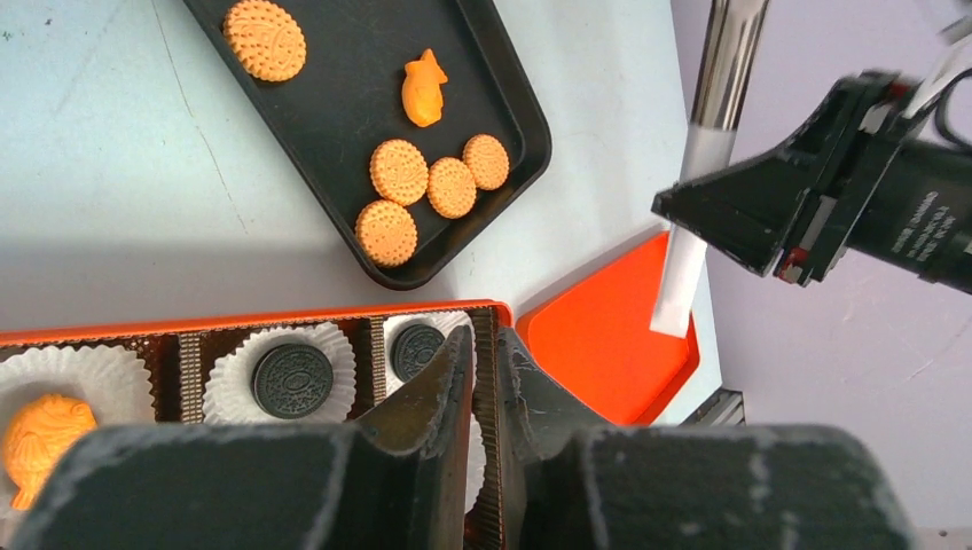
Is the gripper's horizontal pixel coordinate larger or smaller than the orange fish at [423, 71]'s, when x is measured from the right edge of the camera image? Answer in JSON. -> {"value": "smaller"}
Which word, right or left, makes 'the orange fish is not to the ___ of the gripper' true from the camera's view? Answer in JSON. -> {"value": "right"}
